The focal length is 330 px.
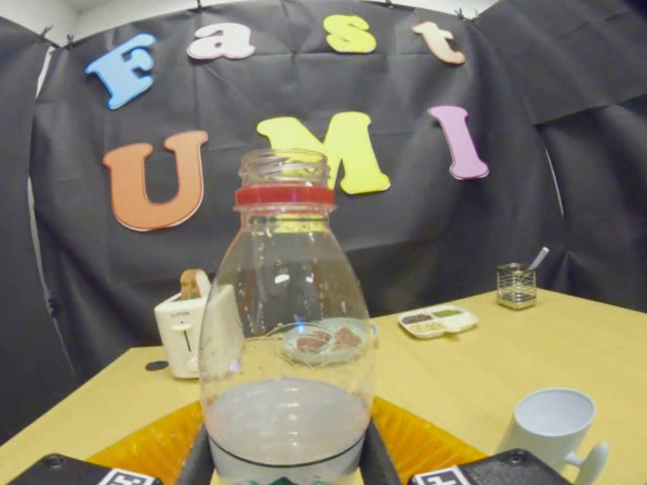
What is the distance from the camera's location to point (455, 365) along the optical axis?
43.8 cm

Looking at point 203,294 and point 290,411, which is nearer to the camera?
point 290,411

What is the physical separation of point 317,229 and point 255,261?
23 mm

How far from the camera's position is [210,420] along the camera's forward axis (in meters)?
0.088

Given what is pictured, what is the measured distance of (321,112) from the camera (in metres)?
0.879

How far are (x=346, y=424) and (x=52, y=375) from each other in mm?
923

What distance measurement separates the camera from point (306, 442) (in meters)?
0.082

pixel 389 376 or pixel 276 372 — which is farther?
pixel 389 376

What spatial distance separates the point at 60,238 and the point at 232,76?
74.1 centimetres

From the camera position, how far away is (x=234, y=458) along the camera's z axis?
3.21 inches

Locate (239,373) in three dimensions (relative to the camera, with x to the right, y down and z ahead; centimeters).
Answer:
(-2.4, 4.4, 8.6)

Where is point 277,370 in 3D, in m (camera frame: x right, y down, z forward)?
(-0.012, 0.042, 0.086)

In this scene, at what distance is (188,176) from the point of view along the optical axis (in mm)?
787

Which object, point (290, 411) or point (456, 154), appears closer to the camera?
point (290, 411)

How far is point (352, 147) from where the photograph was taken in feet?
2.874

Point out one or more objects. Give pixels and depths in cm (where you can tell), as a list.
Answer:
- uncapped juice bottle (286, 372): 8.6 cm
- white cup (553, 426)

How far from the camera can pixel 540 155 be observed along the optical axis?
3.220 feet

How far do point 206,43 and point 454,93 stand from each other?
0.844 m
